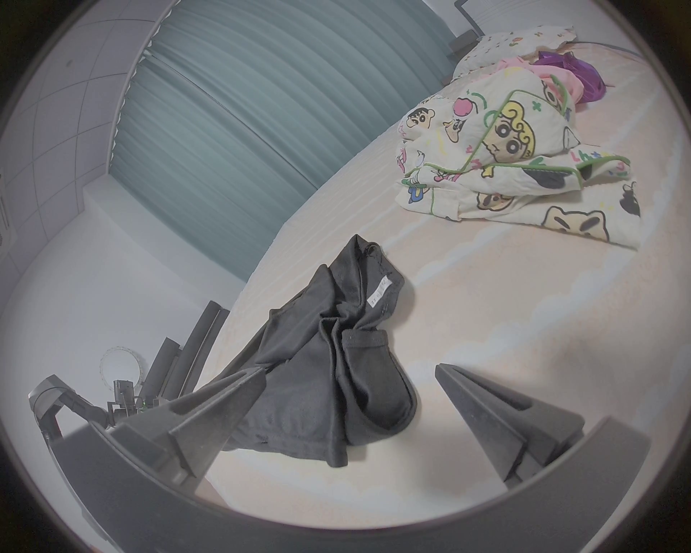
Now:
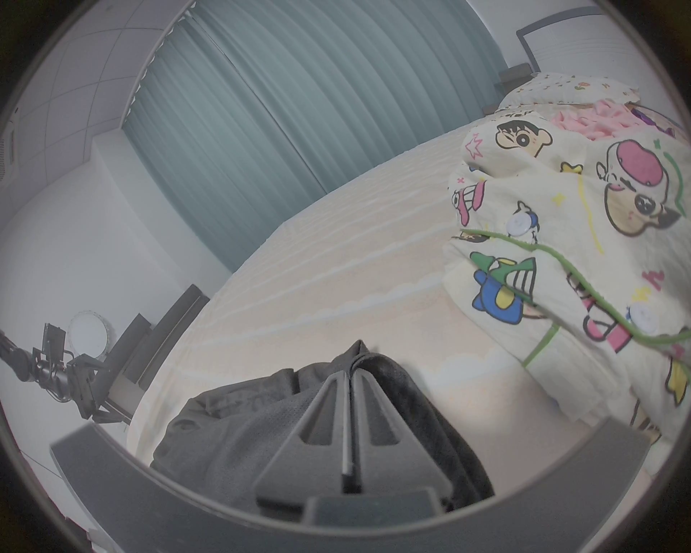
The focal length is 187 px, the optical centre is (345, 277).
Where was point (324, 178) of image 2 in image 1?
[311, 175]
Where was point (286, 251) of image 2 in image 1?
[298, 235]
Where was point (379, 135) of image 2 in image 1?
[352, 126]
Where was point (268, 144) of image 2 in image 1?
[254, 157]
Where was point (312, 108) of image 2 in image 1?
[287, 116]
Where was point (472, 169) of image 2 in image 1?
[405, 141]
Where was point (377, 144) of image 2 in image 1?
[353, 135]
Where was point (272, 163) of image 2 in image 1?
[261, 173]
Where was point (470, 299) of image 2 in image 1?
[408, 201]
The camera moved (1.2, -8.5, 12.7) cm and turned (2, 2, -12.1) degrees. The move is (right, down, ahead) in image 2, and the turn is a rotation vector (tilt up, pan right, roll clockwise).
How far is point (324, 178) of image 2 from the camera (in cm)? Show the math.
Same point in image 1: (311, 175)
Lens distortion: too large to triangulate
Depth ≈ 136.0 cm
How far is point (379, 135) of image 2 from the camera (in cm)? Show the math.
Same point in image 1: (352, 126)
Lens distortion: too large to triangulate
Depth ≈ 110.8 cm
